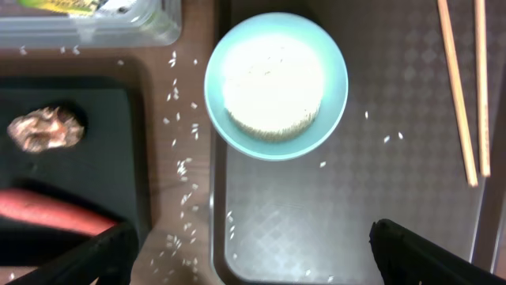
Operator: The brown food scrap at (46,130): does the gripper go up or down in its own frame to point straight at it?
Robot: To aim directly at the brown food scrap at (46,130), the end effector must shift, in its own frame, down.
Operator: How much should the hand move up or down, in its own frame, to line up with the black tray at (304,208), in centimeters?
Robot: For the arm to point straight at the black tray at (304,208), its up/down shift in the tool frame is 11.3 centimeters down.
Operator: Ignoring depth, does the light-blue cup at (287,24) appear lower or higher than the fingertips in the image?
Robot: The light-blue cup at (287,24) is higher in the image.
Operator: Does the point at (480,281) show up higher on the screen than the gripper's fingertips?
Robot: No.
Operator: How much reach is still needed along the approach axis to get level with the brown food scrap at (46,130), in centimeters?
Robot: About 15.9 centimeters, forward only.
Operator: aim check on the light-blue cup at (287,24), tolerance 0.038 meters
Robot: No.
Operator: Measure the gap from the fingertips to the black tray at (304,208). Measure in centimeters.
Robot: I estimate 19.3 centimeters.
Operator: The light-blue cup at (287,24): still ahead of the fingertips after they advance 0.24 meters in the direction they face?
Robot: No.
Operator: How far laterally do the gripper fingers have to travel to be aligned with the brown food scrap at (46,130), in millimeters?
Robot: For the brown food scrap at (46,130): 206 millimeters to the left.
